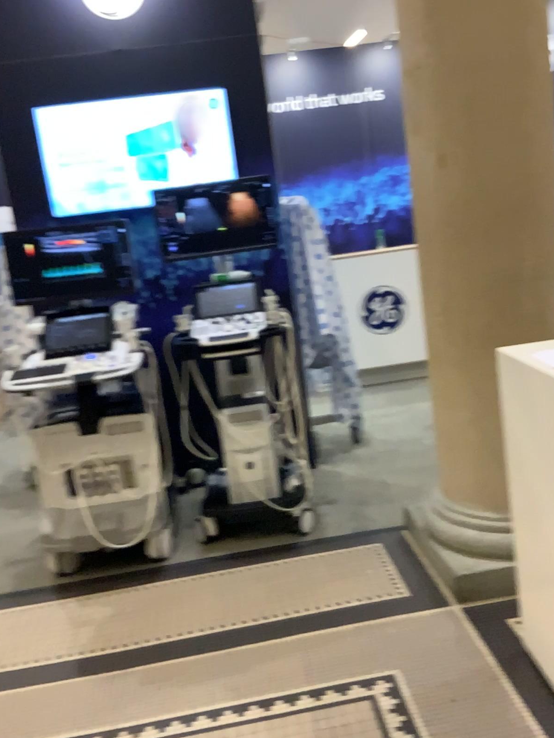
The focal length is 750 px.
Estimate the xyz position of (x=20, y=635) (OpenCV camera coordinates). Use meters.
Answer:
(-0.99, 1.03, 2.93)

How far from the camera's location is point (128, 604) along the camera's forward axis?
308cm

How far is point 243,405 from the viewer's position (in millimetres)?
3666

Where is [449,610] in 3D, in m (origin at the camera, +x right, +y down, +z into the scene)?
(0.62, 0.87, 2.70)

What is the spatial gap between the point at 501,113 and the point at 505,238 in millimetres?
425

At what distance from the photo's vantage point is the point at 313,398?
4517mm

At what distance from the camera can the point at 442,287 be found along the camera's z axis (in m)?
2.74

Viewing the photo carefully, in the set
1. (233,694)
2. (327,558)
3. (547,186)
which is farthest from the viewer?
(327,558)

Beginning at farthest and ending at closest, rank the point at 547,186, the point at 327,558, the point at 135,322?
the point at 135,322 > the point at 327,558 > the point at 547,186

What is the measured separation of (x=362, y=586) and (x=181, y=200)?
1.91 metres

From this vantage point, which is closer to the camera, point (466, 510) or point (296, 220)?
point (466, 510)

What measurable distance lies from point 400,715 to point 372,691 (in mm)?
138

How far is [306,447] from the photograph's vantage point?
173 inches

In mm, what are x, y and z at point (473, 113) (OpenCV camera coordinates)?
(676, -880, 2543)

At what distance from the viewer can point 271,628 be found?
276 centimetres

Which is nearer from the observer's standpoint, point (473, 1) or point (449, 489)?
point (473, 1)

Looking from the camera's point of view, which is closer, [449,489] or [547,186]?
[547,186]

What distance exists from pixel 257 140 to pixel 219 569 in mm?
2251

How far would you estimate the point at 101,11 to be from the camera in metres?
3.80

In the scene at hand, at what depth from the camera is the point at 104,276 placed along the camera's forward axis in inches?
135

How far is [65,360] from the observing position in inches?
129

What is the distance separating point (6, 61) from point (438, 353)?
2.67 metres

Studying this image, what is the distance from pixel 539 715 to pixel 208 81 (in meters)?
3.27
